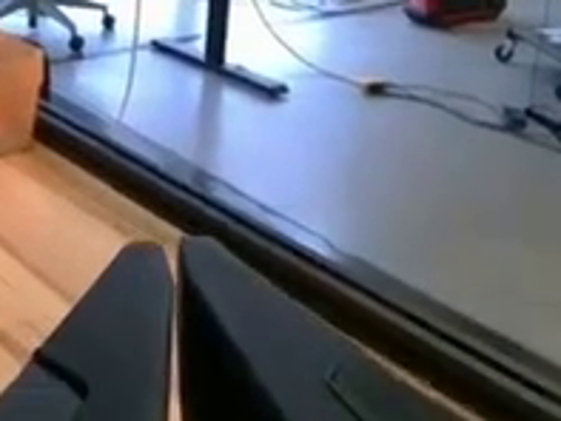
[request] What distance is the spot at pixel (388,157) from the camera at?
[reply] 296.6 cm
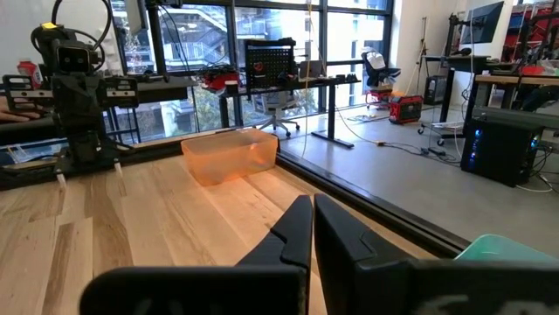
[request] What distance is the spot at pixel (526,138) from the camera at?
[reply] 223.8 cm
